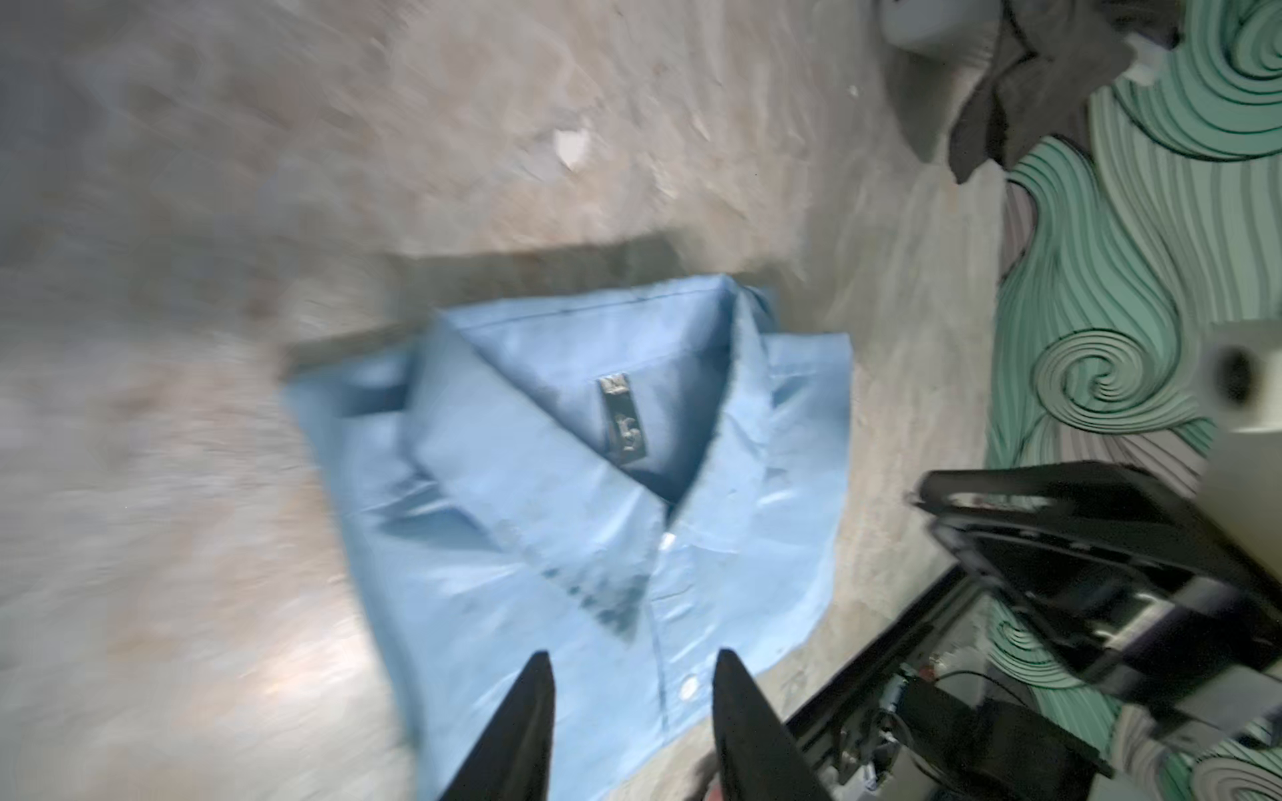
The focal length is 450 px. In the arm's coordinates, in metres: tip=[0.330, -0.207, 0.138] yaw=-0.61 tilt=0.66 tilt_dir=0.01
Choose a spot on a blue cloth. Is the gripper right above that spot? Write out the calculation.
Blue cloth: at (523, 546)
Spot straight below the gripper: (504, 538)
Error right in the image ≈ 0.006 m
Error up in the image ≈ -0.004 m
Image right, in the arm's axes = (cos(yaw), sin(yaw)) = (cos(-0.61), sin(-0.61)) = (0.820, -0.573)
Image up, in the arm's axes = (-sin(yaw), cos(yaw)) = (0.573, 0.820)
Move = error right × image right + error up × image up = 0.006 × (0.820, -0.573) + (-0.004) × (0.573, 0.820) = (0.003, -0.007) m
New position = tip + move = (0.330, -0.207) + (0.003, -0.007) = (0.333, -0.214) m
Distance to move = √(0.003² + (-0.007)²) = 0.008 m
Lined up (within 0.02 m)? 0.008 < 0.02, so yes
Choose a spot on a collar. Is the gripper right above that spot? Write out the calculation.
Collar: at (558, 507)
Spot straight below the gripper: (504, 538)
Error right in the image ≈ 0.020 m
Error up in the image ≈ 0.008 m
Image right, in the arm's axes = (cos(yaw), sin(yaw)) = (cos(-0.61), sin(-0.61)) = (0.820, -0.573)
Image up, in the arm's axes = (-sin(yaw), cos(yaw)) = (0.573, 0.820)
Move = error right × image right + error up × image up = 0.020 × (0.820, -0.573) + 0.008 × (0.573, 0.820) = (0.021, -0.005) m
New position = tip + move = (0.330, -0.207) + (0.021, -0.005) = (0.351, -0.212) m
Distance to move = √(0.021² + (-0.005)²) = 0.022 m
Lined up (within 0.02 m)? 0.022 ≥ 0.02, so no
